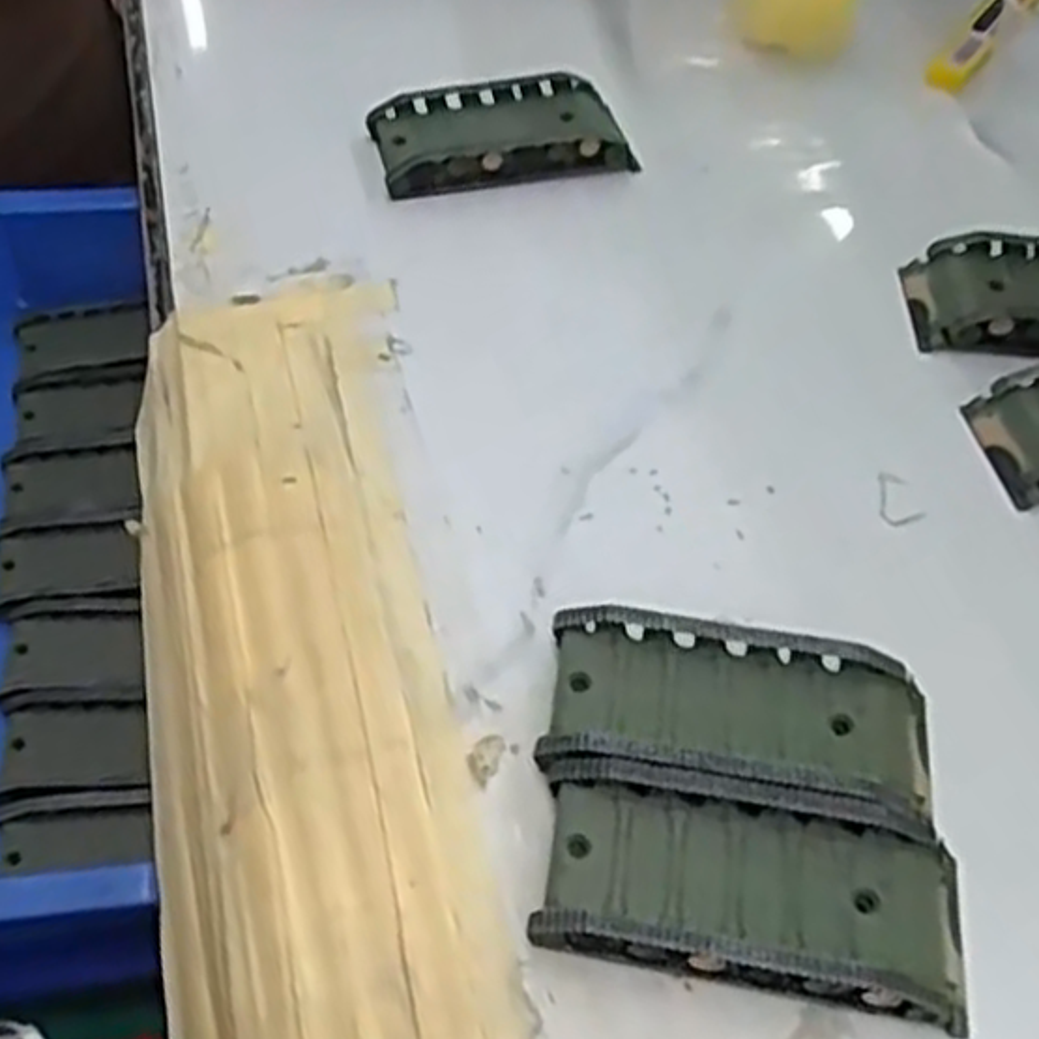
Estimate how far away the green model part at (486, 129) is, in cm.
47.2
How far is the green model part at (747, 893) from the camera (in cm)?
28.7
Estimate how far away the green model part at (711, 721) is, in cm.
31.6
